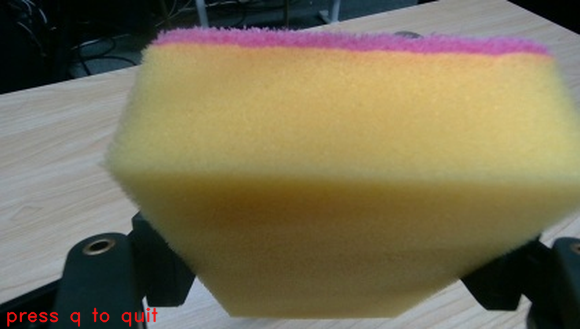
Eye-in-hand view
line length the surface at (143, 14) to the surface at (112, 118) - 141.5 centimetres.
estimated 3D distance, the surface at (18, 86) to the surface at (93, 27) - 70.9 centimetres.
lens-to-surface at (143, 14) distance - 143.3 centimetres.
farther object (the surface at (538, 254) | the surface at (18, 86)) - The surface at (18, 86).
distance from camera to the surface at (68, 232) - 23.0 centimetres.
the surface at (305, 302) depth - 8.8 centimetres.
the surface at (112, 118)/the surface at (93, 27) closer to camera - The surface at (112, 118).
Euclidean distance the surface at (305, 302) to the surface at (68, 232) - 22.8 centimetres.
